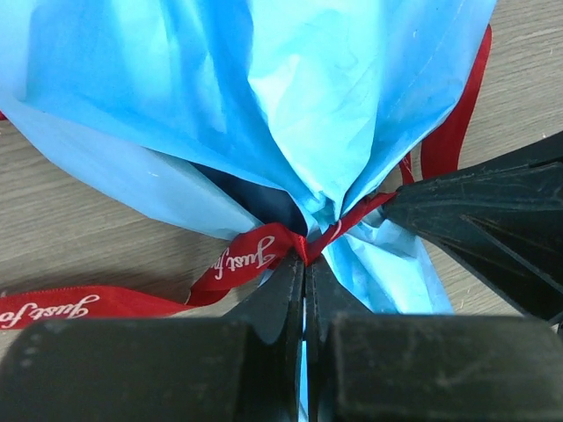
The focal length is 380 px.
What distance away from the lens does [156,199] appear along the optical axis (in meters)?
0.154

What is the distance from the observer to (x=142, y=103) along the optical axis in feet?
0.463

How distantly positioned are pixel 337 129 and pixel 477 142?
149 millimetres

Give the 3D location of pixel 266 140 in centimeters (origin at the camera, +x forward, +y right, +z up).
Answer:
(13.6, -0.5, 2.5)

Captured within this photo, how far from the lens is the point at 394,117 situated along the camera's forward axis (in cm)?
15.5

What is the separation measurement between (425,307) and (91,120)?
152mm

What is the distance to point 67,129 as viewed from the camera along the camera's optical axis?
13.7 cm

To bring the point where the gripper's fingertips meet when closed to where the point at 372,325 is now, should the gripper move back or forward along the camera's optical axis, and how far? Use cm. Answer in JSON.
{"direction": "back", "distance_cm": 11.4}

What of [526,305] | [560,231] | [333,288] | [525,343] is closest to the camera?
[525,343]

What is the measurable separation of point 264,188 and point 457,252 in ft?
0.286

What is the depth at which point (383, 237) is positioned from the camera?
164 millimetres

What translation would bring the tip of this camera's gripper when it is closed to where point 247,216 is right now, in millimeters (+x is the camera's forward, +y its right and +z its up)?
(6, -21, 16)

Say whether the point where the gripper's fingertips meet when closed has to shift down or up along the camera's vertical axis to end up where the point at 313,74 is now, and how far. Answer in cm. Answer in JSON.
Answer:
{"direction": "up", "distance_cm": 6.5}

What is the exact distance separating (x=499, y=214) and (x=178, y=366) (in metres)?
0.135

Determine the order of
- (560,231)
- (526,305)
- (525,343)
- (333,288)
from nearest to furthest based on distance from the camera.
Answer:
1. (525,343)
2. (333,288)
3. (560,231)
4. (526,305)

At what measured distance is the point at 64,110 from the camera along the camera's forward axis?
0.131 m

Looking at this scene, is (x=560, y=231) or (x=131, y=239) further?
(x=131, y=239)

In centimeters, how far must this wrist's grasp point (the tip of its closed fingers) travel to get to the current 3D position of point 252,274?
2.2

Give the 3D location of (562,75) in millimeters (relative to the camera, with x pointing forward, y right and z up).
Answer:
(249, 196, 95)

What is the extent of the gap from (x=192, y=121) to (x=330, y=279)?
0.078 m

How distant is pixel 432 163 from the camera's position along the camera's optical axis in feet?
0.724

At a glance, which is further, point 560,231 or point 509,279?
point 509,279

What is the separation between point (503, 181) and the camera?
0.416 ft

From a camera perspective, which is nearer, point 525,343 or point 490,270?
point 525,343

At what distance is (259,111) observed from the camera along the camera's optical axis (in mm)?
131

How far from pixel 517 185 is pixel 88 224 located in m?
0.182

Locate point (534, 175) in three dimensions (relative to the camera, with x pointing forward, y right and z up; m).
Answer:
(0.118, 0.083, 0.012)
